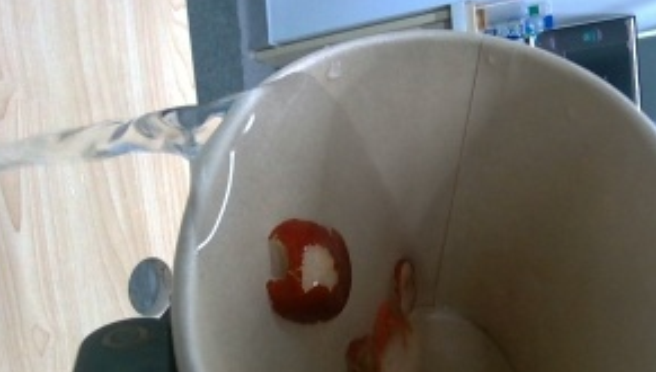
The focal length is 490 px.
The camera sees the surface at (x=415, y=3) at a depth of 1438 millimetres.
The surface at (x=415, y=3) and the surface at (x=59, y=95) sit about 1248 millimetres from each other.
Between the surface at (x=34, y=222) and the surface at (x=100, y=10), the more distant from the lens is the surface at (x=100, y=10).
From the lens, the surface at (x=59, y=95) is about 374 millimetres away.
Of the surface at (x=104, y=348) and the surface at (x=384, y=120), the camera is closer to the surface at (x=104, y=348).
Seen from the camera, the surface at (x=5, y=80) lies at a depth of 340 millimetres.
